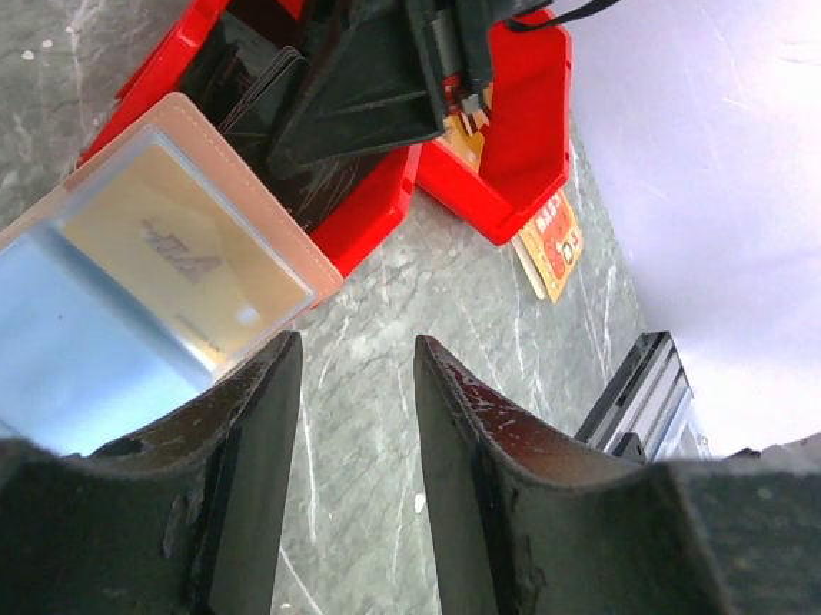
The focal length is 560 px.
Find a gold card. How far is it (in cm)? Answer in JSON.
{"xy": [158, 232], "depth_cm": 21.4}
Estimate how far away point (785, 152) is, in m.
0.543
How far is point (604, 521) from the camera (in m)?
0.040
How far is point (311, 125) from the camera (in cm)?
23.7
